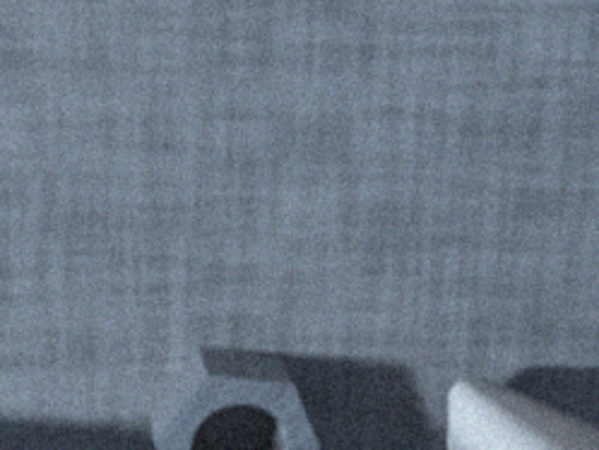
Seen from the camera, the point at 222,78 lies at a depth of 4.6 inches.
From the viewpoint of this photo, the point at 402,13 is 4.7 inches away.
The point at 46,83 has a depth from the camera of 4.4 inches.
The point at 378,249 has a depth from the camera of 5.0 inches.
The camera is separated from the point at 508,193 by 5.1 inches.
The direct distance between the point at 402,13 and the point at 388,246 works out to 1.2 inches.
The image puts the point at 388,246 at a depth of 5.0 inches.
